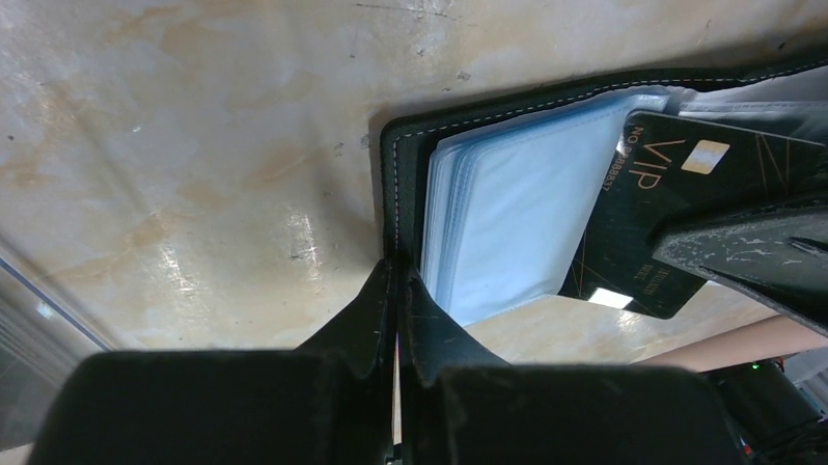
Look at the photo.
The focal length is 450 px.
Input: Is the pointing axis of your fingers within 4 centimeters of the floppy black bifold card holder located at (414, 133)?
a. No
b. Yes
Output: a. No
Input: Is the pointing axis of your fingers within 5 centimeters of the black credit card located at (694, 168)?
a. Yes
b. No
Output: b. No
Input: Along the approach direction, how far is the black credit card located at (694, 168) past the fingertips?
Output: 1.6 centimeters
